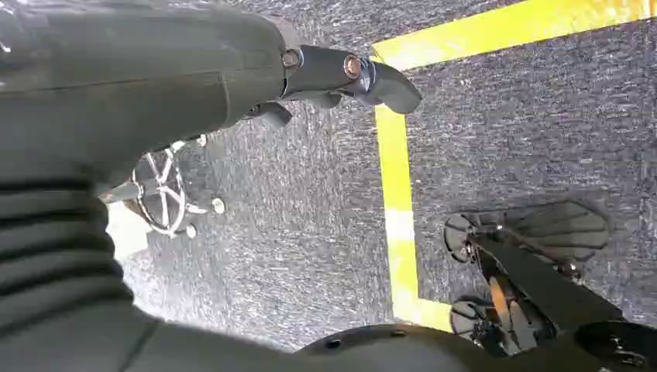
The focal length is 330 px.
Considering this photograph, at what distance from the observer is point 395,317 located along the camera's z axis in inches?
19.50

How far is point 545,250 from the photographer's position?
0.38 metres

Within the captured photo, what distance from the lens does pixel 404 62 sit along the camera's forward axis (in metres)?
0.44
